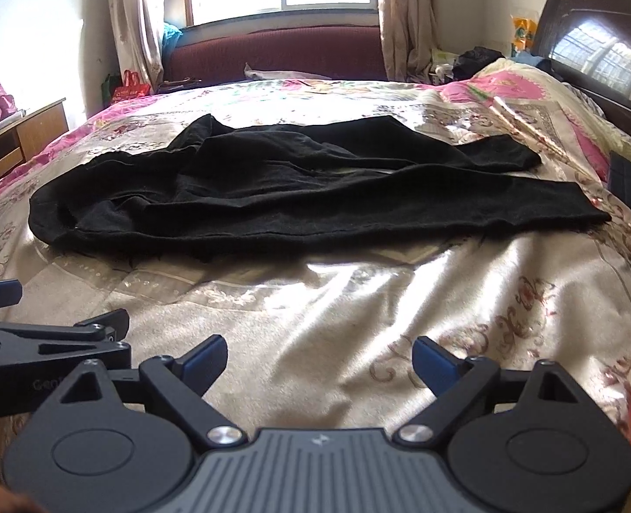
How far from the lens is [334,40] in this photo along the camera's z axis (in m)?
1.768

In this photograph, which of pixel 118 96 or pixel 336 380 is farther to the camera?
pixel 118 96

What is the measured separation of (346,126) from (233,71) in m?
1.827

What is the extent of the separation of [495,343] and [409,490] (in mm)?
198

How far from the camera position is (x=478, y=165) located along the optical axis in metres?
0.447

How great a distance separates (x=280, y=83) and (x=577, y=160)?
1.022 m

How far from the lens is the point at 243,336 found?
0.219 metres

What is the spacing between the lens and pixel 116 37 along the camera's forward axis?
1660 millimetres

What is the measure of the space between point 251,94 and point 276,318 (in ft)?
3.110

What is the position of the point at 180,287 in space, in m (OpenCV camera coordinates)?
(-0.114, 0.026, 0.257)

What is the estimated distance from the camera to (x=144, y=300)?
0.241m

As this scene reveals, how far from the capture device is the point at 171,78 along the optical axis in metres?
1.926

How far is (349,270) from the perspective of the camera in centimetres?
27.4

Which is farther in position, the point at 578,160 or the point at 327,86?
the point at 327,86

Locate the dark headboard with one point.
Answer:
[607,52]

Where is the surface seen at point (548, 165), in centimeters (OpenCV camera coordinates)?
(40.9, -16.4, 44.8)

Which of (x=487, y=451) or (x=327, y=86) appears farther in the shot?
(x=327, y=86)

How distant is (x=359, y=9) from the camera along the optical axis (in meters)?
1.724

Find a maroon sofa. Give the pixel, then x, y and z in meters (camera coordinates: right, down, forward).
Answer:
(276, 52), at (-0.259, -1.351, 1.835)
